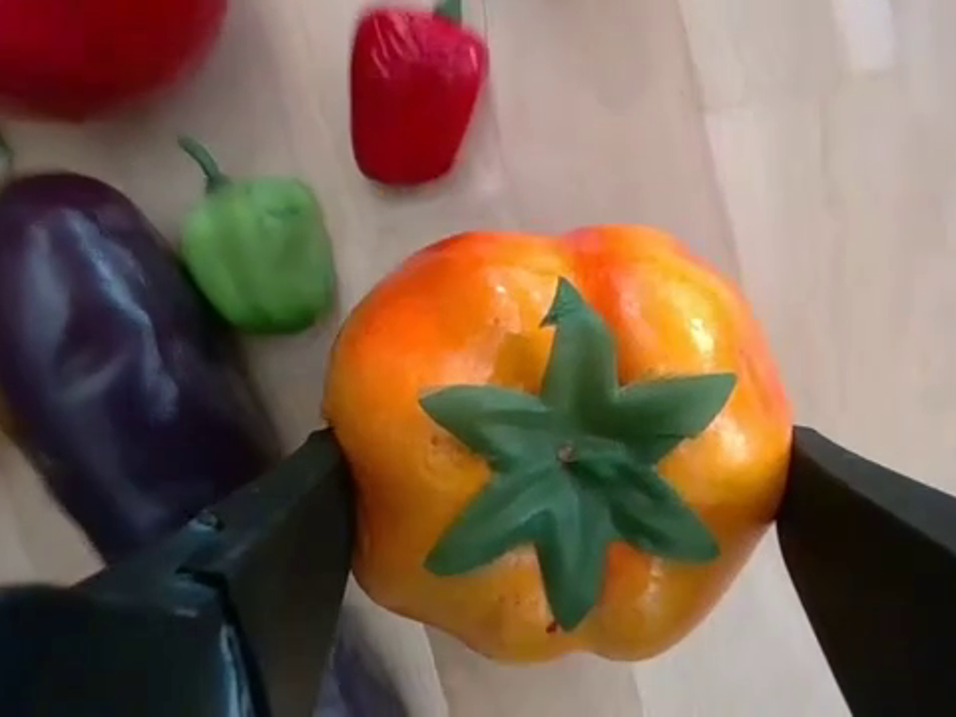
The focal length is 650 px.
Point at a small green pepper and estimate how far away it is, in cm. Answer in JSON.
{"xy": [259, 251], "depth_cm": 13.3}
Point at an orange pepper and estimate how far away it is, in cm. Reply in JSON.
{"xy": [556, 469], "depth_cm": 9.0}
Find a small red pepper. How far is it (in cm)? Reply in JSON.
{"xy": [415, 84], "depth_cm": 12.9}
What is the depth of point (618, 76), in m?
0.151
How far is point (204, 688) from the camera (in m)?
0.060
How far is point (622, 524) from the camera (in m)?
0.091
